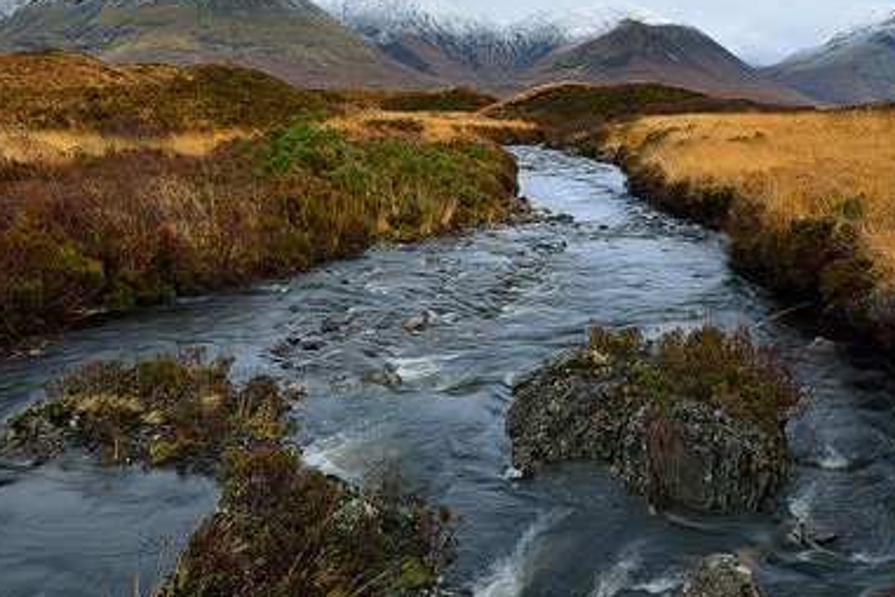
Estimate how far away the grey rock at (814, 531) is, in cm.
561.7
